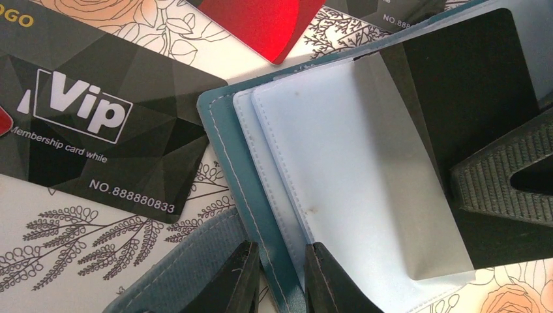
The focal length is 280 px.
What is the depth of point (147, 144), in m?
0.10
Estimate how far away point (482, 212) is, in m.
0.09
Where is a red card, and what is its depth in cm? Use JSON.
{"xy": [267, 23], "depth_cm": 10.9}
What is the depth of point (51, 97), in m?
0.09
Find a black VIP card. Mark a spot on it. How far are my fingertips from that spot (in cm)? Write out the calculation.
Where the fingertips would meet: pixel (283, 257), depth ≈ 9.5 cm
Black VIP card: pixel (104, 139), depth ≈ 9.2 cm
Forward = object depth - fingertip depth = 9.2 - 9.5 = -0.3 cm
Right of the fingertips ≈ -5.8 cm
Down from the fingertips ≈ -4.0 cm
Total distance = √(forward² + right² + down²) = √((-0.3)² + (-5.8)² + (-4.0)²) = 7.1 cm
